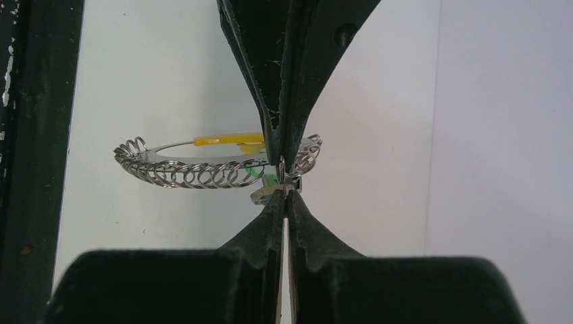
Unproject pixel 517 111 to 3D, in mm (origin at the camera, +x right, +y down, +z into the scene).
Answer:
(457, -103, 576)

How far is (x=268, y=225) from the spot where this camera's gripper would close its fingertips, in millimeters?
54

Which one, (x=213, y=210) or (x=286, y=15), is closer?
(x=286, y=15)

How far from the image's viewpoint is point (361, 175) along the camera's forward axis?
524 mm

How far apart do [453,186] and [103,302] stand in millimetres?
737

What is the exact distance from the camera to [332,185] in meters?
0.475

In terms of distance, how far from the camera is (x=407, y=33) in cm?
61.6

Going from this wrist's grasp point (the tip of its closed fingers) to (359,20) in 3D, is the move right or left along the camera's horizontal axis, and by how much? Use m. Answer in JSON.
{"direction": "right", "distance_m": 0.024}

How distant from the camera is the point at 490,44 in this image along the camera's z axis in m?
0.622

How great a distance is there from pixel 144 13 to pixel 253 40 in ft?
0.858

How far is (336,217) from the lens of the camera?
0.483 metres

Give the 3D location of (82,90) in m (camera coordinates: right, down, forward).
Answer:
(-0.185, -0.064, 0.258)

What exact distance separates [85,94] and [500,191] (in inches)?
27.79

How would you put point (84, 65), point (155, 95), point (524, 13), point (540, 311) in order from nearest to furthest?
point (84, 65)
point (155, 95)
point (540, 311)
point (524, 13)

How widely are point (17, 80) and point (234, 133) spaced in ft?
0.652

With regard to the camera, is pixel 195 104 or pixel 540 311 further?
pixel 540 311

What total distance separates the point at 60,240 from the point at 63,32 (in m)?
0.182

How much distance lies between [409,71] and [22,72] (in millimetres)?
626

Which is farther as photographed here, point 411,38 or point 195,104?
point 411,38

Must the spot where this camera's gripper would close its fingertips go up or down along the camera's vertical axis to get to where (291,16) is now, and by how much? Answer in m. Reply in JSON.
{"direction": "up", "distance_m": 0.061}

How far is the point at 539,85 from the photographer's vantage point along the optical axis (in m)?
0.553

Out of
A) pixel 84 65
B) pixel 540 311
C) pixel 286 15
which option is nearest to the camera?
pixel 286 15

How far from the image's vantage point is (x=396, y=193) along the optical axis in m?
0.602

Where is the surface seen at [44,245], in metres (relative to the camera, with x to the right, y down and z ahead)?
(-0.212, 0.072, 0.249)

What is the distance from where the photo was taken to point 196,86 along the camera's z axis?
0.325 metres

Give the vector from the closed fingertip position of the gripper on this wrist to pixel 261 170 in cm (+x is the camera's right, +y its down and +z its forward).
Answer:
(-1.3, -1.3, 1.1)

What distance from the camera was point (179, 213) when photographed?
316mm
